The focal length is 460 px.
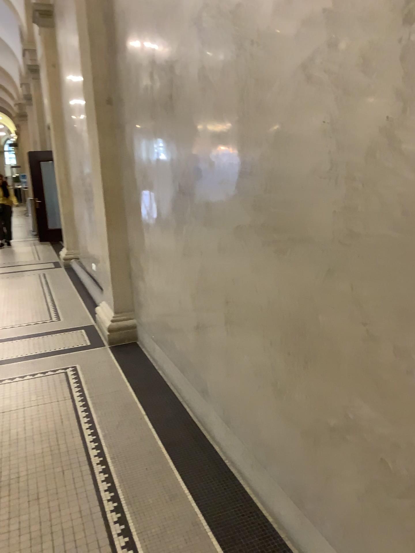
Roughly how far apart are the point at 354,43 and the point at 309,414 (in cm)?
120

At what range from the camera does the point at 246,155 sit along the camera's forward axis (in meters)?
1.87

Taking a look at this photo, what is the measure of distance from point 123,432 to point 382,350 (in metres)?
1.98

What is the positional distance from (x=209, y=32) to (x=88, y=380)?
8.50ft

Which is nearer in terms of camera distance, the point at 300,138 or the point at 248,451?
the point at 300,138

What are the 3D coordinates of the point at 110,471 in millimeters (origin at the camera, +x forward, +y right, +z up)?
(2432, -518, -1036)

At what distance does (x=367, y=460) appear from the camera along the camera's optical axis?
1384 millimetres

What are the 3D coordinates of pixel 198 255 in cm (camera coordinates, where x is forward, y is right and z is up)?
(251, -5, 11)

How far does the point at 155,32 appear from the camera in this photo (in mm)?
2711

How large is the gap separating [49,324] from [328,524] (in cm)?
380

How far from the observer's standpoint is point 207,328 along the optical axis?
2510 millimetres

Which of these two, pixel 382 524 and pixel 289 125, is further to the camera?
pixel 289 125

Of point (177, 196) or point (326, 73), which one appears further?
point (177, 196)

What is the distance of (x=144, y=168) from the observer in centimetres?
326

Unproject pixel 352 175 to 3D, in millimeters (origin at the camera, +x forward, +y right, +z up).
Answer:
(1294, 405, 281)

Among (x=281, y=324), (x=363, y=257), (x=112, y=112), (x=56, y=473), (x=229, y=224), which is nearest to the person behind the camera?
(x=363, y=257)

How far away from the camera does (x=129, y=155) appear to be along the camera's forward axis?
376cm

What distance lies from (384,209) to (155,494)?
178cm

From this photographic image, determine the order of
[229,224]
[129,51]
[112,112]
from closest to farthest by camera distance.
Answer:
[229,224] < [129,51] < [112,112]

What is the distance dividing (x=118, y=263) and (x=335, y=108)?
315 centimetres

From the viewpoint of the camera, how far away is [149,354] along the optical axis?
3988mm

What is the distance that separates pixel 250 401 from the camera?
2117 millimetres

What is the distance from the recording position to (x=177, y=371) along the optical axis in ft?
10.6
